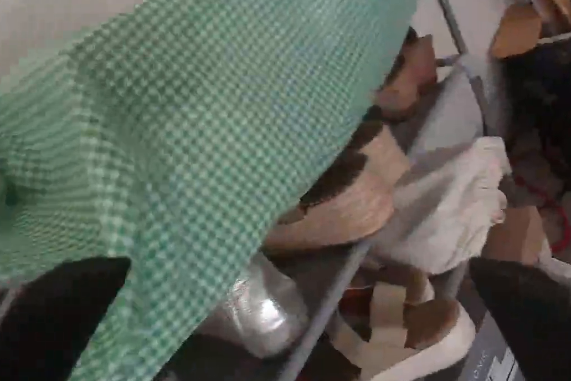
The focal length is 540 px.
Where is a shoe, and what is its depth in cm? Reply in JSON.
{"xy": [260, 317], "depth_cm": 39.9}
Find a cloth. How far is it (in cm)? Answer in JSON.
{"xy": [152, 141], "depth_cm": 27.5}
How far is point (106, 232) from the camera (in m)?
0.218
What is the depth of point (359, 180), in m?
0.470
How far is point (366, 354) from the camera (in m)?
0.526
